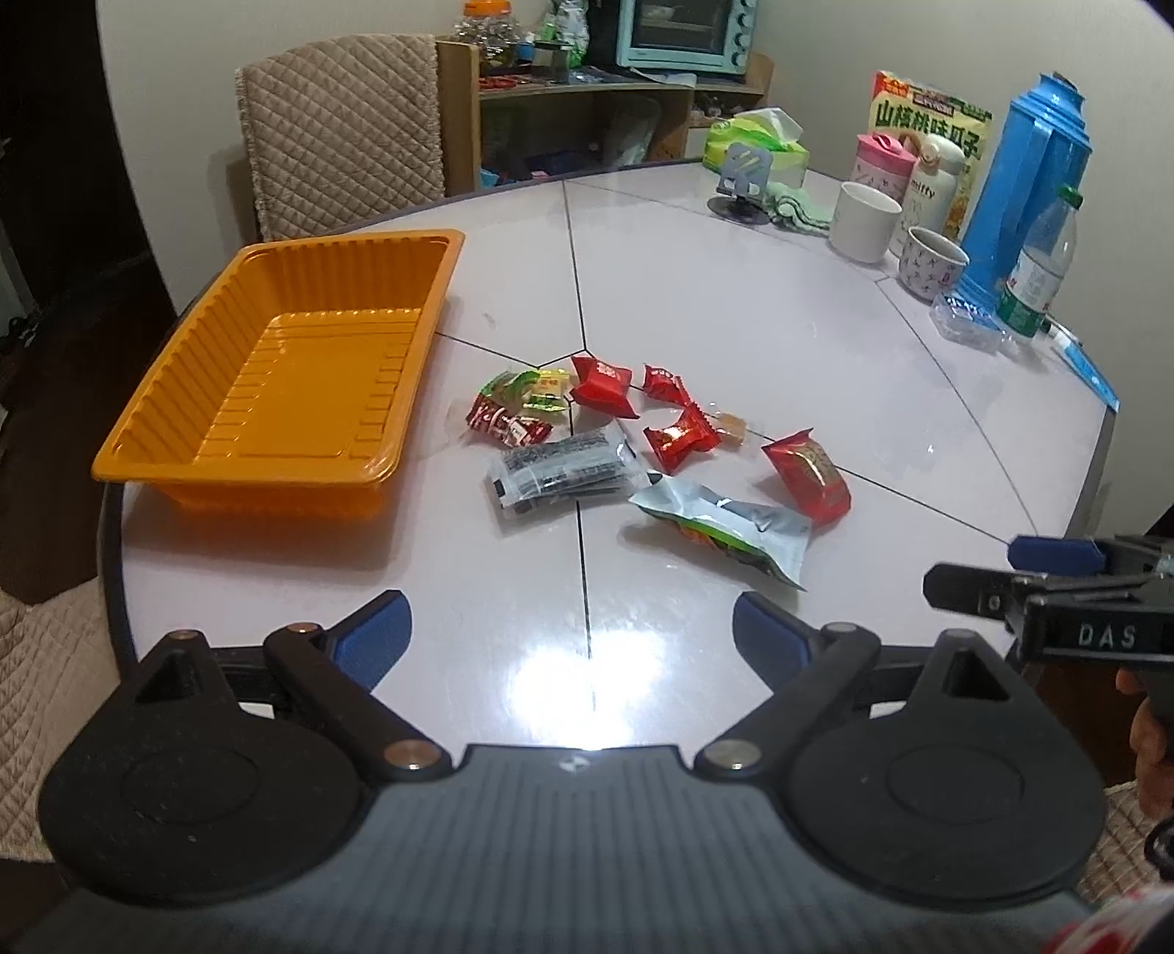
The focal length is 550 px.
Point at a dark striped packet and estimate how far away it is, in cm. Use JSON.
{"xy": [560, 470], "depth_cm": 31.9}
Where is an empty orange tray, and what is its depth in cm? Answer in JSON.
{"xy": [219, 382], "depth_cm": 36.7}
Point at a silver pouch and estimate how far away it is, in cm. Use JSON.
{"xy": [726, 531], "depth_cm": 29.3}
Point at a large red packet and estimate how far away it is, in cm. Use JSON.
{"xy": [807, 473], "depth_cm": 31.9}
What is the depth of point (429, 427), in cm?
37.0
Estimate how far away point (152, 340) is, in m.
1.587
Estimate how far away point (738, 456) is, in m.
0.368
